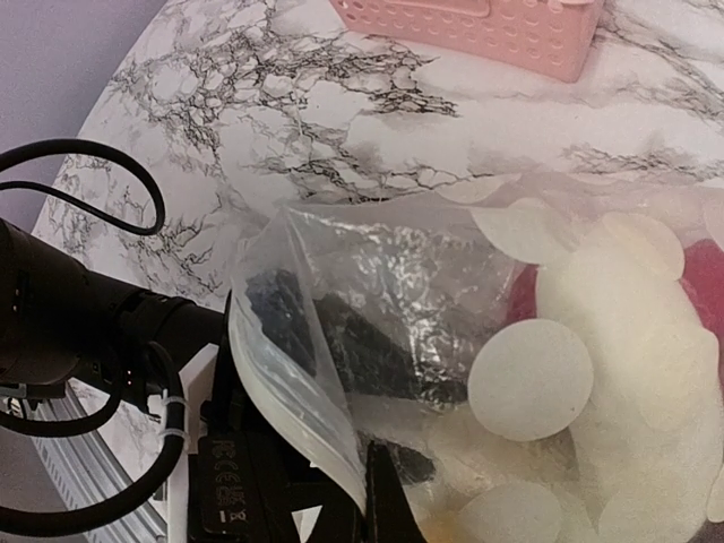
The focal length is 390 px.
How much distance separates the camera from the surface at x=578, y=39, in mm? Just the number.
168

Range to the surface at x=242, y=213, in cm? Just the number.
28.9

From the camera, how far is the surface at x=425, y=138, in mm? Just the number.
244

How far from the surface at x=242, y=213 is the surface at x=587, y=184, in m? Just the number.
0.240

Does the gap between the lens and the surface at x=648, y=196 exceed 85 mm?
Yes.

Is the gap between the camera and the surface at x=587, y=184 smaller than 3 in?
No.

